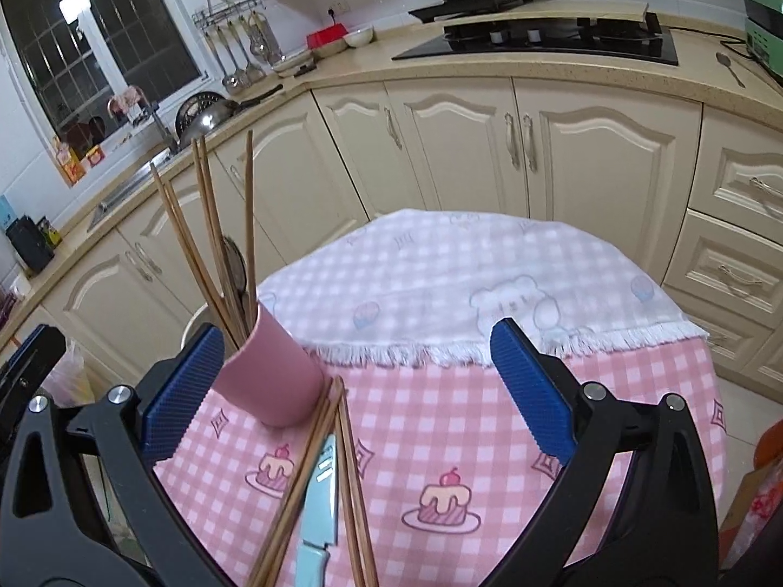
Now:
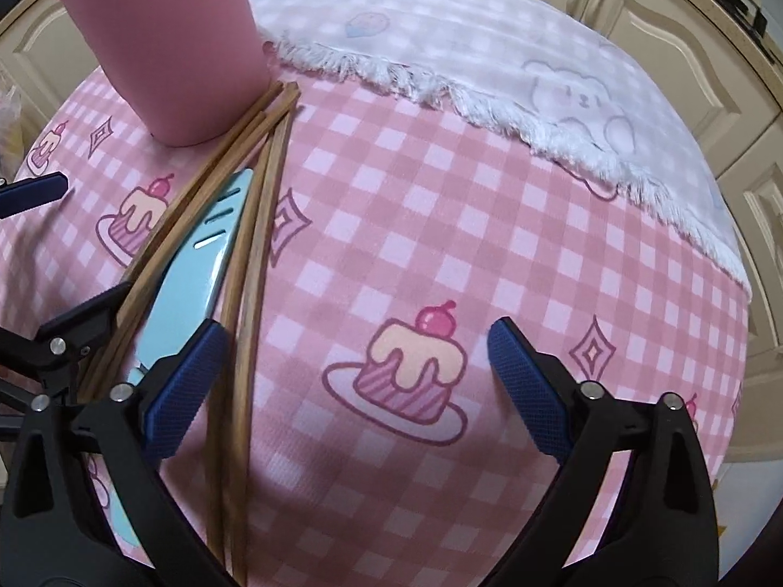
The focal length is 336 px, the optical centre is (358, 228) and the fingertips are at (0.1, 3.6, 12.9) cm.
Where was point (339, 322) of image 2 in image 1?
[402, 494]
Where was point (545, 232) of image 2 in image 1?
[500, 412]
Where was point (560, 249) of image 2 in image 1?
[511, 417]
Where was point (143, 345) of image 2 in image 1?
[302, 532]
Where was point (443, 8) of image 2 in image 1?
[409, 274]
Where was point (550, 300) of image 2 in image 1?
[510, 446]
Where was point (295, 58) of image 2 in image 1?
[332, 359]
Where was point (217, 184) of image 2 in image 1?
[318, 446]
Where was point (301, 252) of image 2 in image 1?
[375, 468]
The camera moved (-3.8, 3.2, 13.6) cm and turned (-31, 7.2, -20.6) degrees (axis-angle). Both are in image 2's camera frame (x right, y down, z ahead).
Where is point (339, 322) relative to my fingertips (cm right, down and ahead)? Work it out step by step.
Match in image 1: (402, 494)
Lens distortion: too large to triangulate
Estimated depth ≈ 12.1 cm
Right of the camera = (x - centre x) × depth / focal length = (339 - 358) × 12.1 / 336 = -0.7 cm
Down from the camera = (y - centre y) × depth / focal length = (322 - 228) × 12.1 / 336 = 3.4 cm
Offset = (right, down, depth) - fingertips = (-0.7, 3.4, 12.1) - (0.1, 3.6, 12.9) = (-0.8, -0.2, -0.8) cm
Would the fingertips close on that exact spot? yes
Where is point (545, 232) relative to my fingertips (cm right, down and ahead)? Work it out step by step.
Match in image 1: (500, 412)
Lens distortion: large, but it has little effect on this depth
Without the rotation = (500, 412) rotated by (31, -7.2, 20.6) degrees = (405, 239)
Disparity in x = 405 - 545 = -140 px
Pixels from centre = 405 - 358 = 47 px
Depth = (focal length × move right - pixels from centre × move ahead) / disparity = (336 × (-3.8) - 47 × 13.6) / (-140) = (-1276.8 - 639.2) / (-140) = -1916 / (-140) = 13.7 cm
Right of the camera ≈ 8.6 cm
Down from the camera ≈ 0.2 cm
Offset = (right, down, depth) - fingertips = (8.6, 0.2, 13.7) - (0.1, 3.6, 12.9) = (8.5, -3.4, 0.8) cm
Would the fingertips close on that exact spot? no
